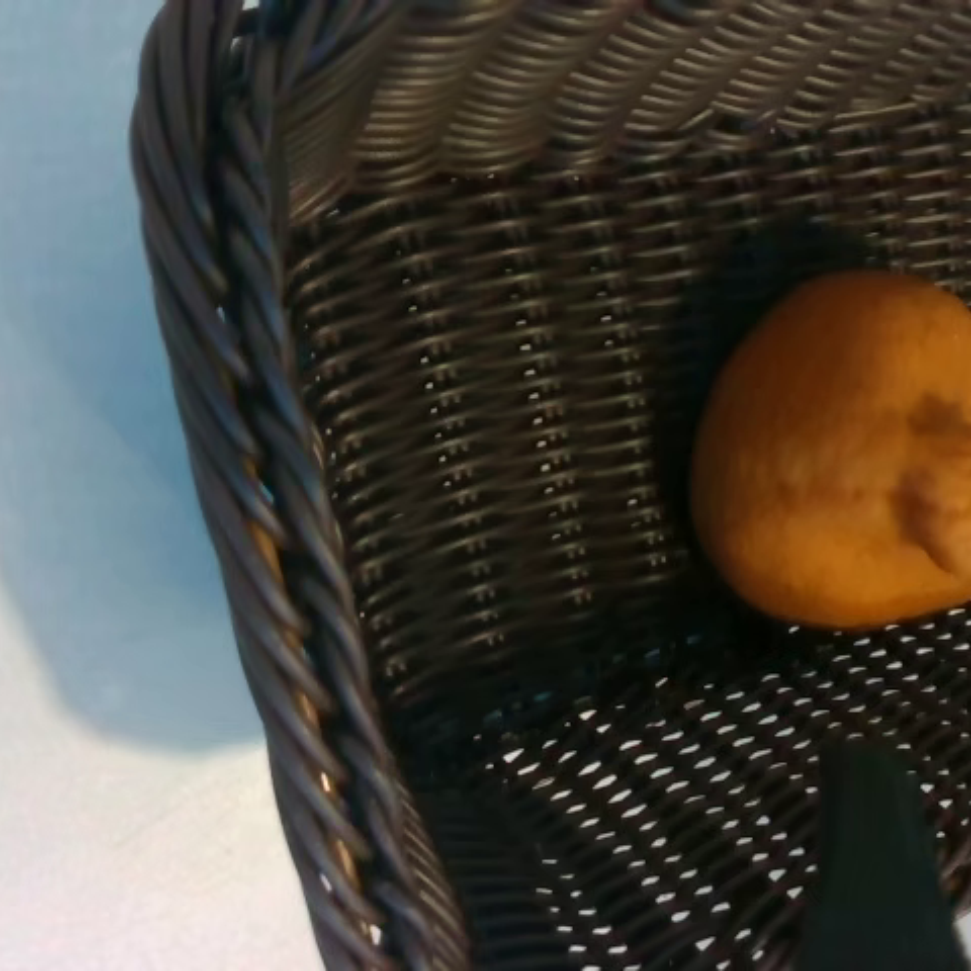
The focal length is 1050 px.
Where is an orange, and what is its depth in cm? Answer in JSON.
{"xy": [866, 484], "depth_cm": 15.5}
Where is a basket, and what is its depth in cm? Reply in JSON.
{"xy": [468, 241], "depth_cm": 14.8}
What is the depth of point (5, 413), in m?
0.13
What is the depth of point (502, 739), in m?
0.16
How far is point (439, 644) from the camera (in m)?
0.16
